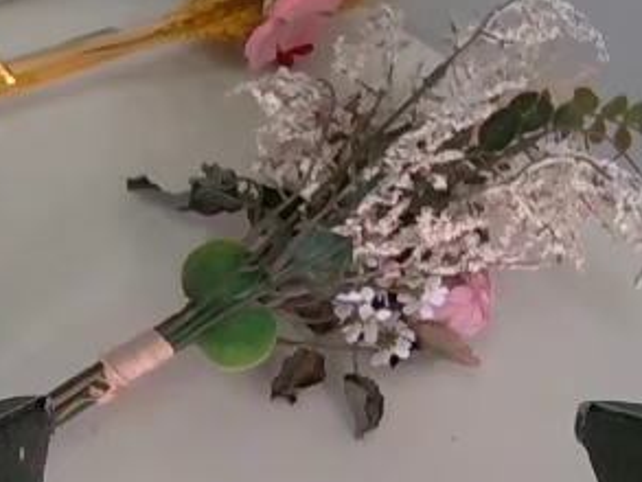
(1) If you stretched a string from the surface at (180, 171) straight to the surface at (491, 220), how long would it be?
Solution: Roughly 0.117 metres in a straight line.
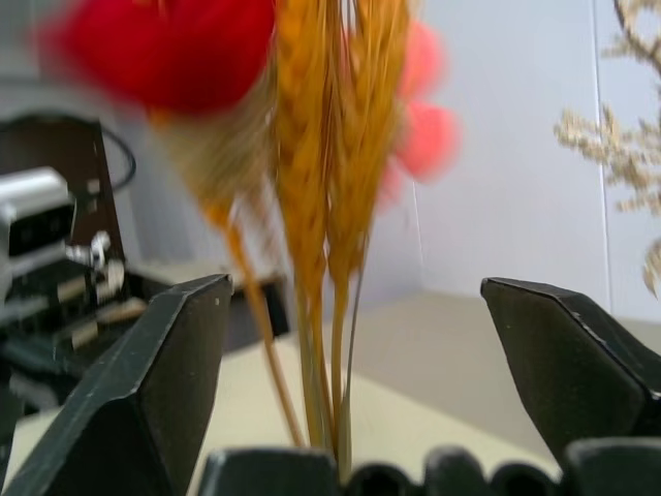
(2) If you stretched a string from the surface at (522, 357) straight to the surface at (306, 81), how long would it be?
Solution: Roughly 0.081 metres in a straight line.
